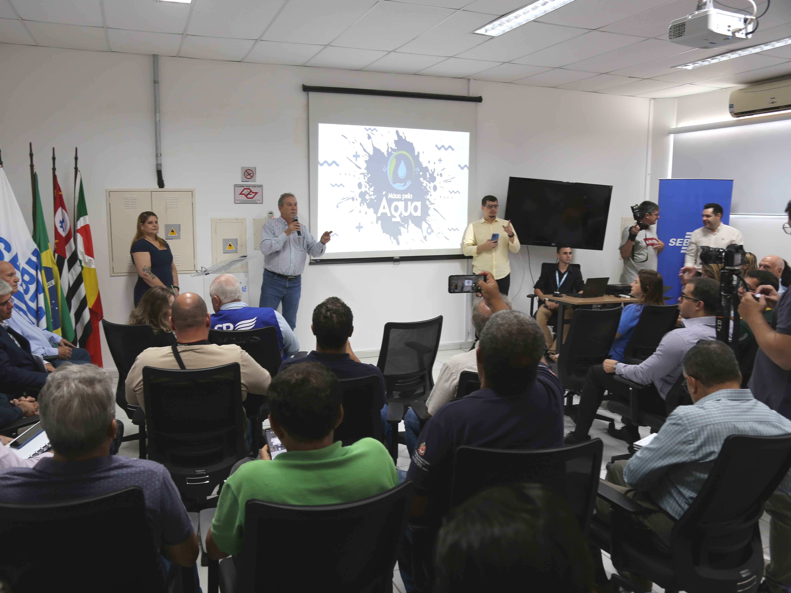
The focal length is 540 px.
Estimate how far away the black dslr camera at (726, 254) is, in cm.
290.6
